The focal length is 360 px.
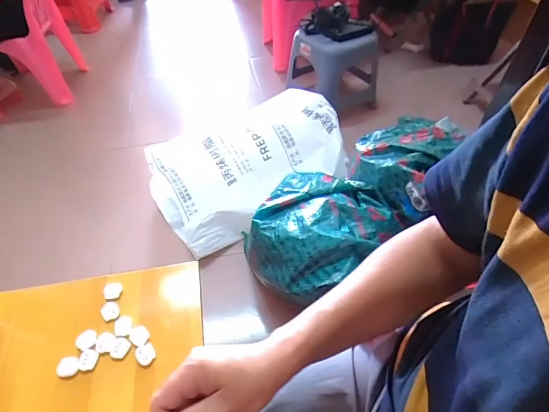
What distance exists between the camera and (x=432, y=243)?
38.5 cm

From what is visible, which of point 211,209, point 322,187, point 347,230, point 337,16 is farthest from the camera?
point 337,16

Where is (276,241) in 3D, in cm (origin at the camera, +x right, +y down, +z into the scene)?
(0.2, 7.8, 80.7)

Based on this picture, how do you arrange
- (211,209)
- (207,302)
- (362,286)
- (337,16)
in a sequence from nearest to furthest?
(362,286), (207,302), (211,209), (337,16)

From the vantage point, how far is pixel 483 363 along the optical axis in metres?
0.284

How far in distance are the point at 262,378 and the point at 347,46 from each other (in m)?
1.236

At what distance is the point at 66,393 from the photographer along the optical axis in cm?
37.2

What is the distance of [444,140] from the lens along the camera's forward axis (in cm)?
88.1

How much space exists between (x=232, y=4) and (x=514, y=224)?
1.303 m

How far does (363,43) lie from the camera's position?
1.357m

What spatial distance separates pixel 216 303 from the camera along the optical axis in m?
1.028

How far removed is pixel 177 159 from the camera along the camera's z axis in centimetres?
116.5

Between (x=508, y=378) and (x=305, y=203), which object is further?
(x=305, y=203)

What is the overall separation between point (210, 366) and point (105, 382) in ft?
0.484

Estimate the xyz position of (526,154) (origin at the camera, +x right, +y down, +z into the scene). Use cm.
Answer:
(16.7, -3.4, 25.3)

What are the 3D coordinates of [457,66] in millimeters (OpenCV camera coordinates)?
(867, -661, 1791)

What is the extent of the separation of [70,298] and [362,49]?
1.311 m

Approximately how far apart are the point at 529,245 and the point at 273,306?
0.749 m

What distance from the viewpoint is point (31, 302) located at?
444mm

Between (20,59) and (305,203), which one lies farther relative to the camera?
(20,59)

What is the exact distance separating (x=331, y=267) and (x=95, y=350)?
480 mm

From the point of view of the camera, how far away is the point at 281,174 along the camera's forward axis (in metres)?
1.188

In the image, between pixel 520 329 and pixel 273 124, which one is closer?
pixel 520 329
